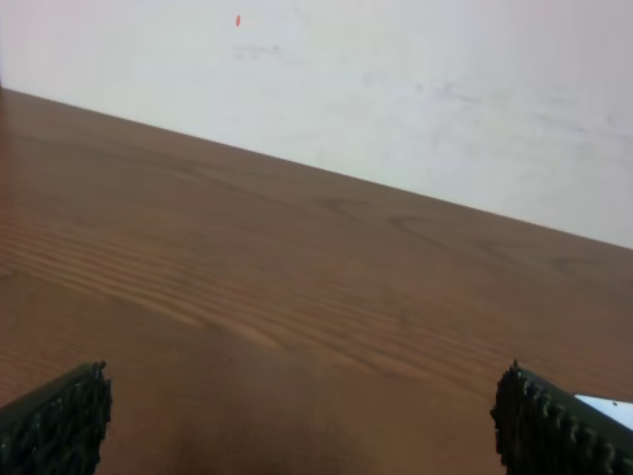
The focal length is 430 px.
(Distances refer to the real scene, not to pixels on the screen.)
What distance is there between the spot at 392,224 and the spot at 108,28?
46.8 centimeters or so.
Is the spot at 438,95 at less than 30 centimeters from the camera?
no
Depth to the spot at 608,137, please.
55.2 centimeters.
Is the camera more than 90 centimeters away from the spot at 352,306?
no
How far is the spot at 392,224 from me, looking through this camera?
52.0 centimeters or so.
When you look at this picture and think about how far things are from the camera, which would you say is nearer, the spot at 108,28 or the spot at 402,298?
Closer: the spot at 402,298
What's the z-distance of the spot at 408,388 from the camera?
Somewhere near 31.5 centimeters.
How far is the spot at 438,95 from the spot at 352,306?
approx 32.8 centimeters
